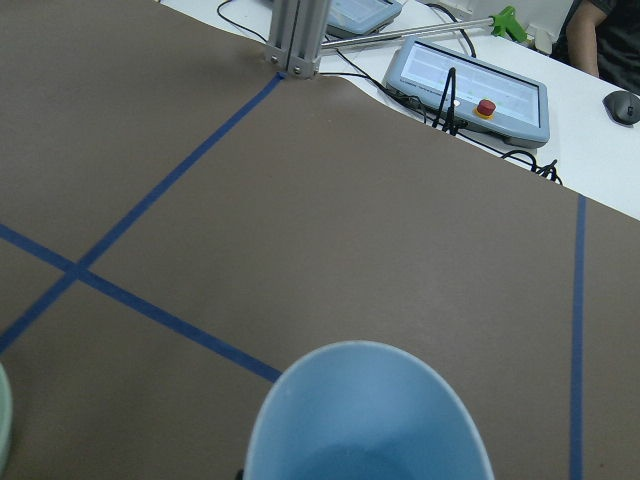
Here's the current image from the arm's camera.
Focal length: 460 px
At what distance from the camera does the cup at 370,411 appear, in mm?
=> Around 180 mm.
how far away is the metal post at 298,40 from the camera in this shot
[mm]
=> Looks like 558 mm.
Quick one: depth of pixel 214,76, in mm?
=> Approximately 549 mm.
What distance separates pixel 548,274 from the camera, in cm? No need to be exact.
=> Pixel 548,274 sits about 46 cm away.
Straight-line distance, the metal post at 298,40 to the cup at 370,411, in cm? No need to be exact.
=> roughly 49 cm
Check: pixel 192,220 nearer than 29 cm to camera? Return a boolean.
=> false
